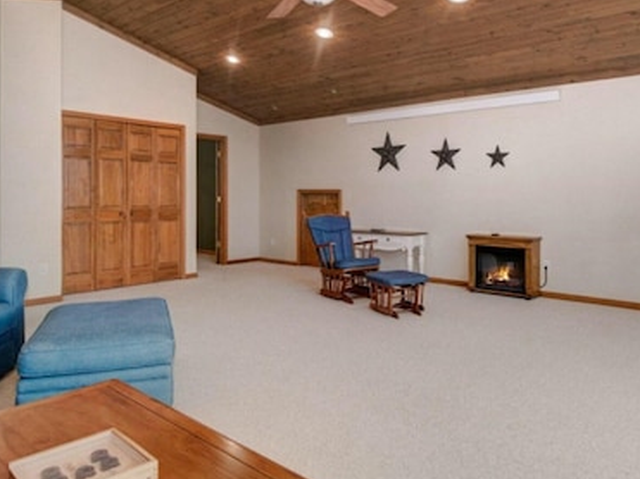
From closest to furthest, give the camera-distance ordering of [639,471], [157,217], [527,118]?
1. [639,471]
2. [527,118]
3. [157,217]

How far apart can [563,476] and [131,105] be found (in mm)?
5892

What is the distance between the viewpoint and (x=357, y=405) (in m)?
2.89

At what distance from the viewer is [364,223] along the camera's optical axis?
7.55m

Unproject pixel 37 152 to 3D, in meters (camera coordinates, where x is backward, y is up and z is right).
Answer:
(-5.38, 0.92, -2.92)

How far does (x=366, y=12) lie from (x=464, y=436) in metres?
3.71

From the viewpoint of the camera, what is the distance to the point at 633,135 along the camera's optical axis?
4943 millimetres

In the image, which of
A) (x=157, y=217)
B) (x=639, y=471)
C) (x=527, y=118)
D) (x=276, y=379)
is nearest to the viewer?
(x=639, y=471)

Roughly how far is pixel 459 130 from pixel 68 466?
5.78 meters

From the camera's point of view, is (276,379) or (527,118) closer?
(276,379)

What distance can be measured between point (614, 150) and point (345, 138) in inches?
147

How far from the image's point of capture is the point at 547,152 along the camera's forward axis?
5.56 meters

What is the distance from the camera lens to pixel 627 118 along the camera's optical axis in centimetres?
496

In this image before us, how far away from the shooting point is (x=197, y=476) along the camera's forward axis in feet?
4.58

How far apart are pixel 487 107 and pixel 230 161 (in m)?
4.26

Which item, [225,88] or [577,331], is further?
[225,88]

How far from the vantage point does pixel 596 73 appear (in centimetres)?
500

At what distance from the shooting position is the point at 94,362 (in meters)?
2.63

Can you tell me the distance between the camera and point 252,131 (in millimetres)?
8771

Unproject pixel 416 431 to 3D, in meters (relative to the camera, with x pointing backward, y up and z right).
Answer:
(-2.58, -0.93, 0.48)

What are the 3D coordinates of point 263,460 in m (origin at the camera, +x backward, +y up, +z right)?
(-1.46, -0.60, -0.15)

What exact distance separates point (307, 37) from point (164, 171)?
106 inches

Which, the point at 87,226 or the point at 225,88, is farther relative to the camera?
the point at 225,88
